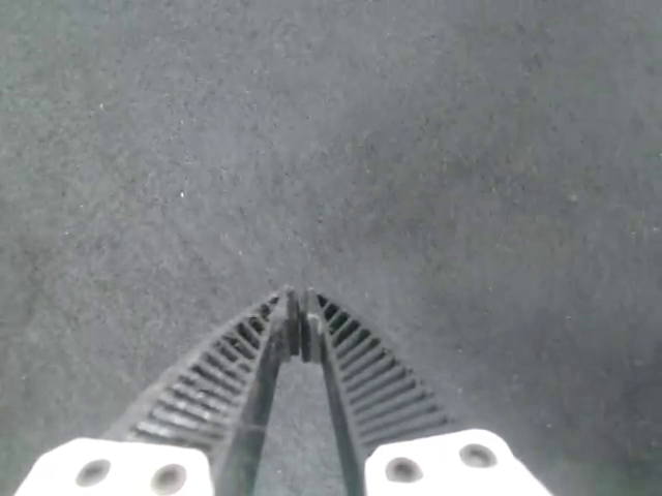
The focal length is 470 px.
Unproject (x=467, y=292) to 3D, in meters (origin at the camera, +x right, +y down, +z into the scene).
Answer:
(0.048, 0.018, 0.160)

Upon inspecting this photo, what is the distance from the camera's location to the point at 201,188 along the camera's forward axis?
17.5 centimetres

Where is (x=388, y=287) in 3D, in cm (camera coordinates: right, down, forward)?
(2.2, 1.6, 16.4)

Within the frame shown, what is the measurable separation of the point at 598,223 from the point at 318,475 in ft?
0.42

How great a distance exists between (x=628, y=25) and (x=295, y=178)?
0.12 metres

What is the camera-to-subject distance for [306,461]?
16.5 cm

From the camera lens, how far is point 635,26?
0.16 meters

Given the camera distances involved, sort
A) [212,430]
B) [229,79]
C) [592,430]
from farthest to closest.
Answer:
[229,79] > [592,430] > [212,430]

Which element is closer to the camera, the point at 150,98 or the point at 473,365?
the point at 473,365

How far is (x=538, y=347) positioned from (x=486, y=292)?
0.02 meters

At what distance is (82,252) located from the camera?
18.0 centimetres

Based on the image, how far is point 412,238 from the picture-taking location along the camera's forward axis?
16.4 centimetres

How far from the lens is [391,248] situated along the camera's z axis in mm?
164

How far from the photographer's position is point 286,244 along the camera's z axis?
169mm

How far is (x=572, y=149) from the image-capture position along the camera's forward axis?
0.518ft

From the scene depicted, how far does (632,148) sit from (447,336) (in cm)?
8.7

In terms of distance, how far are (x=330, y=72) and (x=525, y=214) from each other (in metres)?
0.09

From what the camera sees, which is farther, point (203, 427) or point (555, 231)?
point (555, 231)

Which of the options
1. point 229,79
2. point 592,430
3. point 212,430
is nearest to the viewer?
point 212,430

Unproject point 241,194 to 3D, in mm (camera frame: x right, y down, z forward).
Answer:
(-31, -17, 173)

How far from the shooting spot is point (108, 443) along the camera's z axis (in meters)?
0.08

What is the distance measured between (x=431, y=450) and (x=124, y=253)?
0.458 feet

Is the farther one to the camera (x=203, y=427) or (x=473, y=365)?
(x=473, y=365)
